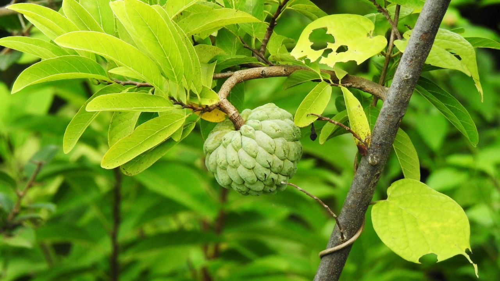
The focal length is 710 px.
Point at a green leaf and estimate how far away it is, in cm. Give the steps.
Pixel: (113, 53)
Edge pixels: (64, 34), (160, 74)
Apparent span = sqrt((160 - 64)**2 + (74 - 34)**2) = 104 px
Actual span ~ 7.9 cm
Distance = focal length * actual span / apparent span = 710 * 7.9 / 104 = 53.9 cm
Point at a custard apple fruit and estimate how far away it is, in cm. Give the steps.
Pixel: (255, 151)
Edge pixels: (210, 170), (300, 131)
Apparent span = sqrt((300 - 210)**2 + (170 - 131)**2) = 98 px
Actual span ~ 8.0 cm
Distance = focal length * actual span / apparent span = 710 * 8.0 / 98 = 58.0 cm
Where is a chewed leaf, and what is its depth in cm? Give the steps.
Pixel: (421, 222)
Edge pixels: (376, 203), (469, 243)
Apparent span = sqrt((469 - 376)**2 + (243 - 203)**2) = 101 px
Actual span ~ 7.9 cm
Distance = focal length * actual span / apparent span = 710 * 7.9 / 101 = 55.5 cm
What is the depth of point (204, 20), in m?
0.582
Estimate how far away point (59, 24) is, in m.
0.574
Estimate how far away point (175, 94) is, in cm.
57.6
